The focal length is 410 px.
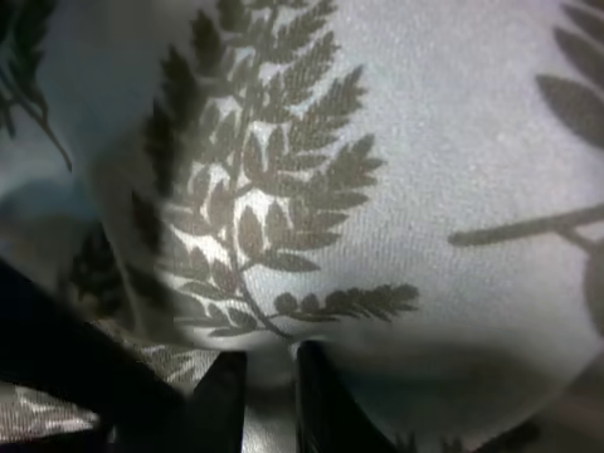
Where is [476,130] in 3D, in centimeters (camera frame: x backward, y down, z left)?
(-7.8, -1.8, -3.2)

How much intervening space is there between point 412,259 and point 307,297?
0.023m

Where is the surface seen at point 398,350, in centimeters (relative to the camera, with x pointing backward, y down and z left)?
(-8.8, 2.6, -2.0)

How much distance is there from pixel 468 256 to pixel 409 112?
1.16 inches

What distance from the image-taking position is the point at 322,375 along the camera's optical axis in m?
0.076

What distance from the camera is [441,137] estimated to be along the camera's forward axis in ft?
0.258

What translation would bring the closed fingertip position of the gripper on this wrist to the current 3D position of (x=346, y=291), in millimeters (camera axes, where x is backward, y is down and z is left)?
(9, -21, -17)

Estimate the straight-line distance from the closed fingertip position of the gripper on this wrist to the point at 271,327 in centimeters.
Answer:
1.2

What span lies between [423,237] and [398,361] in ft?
0.094

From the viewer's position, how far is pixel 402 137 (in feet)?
0.260

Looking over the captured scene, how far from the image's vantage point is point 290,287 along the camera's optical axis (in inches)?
3.42

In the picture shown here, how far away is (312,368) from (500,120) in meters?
0.058

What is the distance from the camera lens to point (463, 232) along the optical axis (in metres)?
0.079

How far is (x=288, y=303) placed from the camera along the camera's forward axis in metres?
0.088

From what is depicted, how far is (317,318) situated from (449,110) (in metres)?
0.049

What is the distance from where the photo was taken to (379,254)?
0.269 ft

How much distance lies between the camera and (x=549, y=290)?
0.258ft

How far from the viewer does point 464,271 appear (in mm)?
81

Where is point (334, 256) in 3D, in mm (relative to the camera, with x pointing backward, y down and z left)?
(-83, 6, -6)
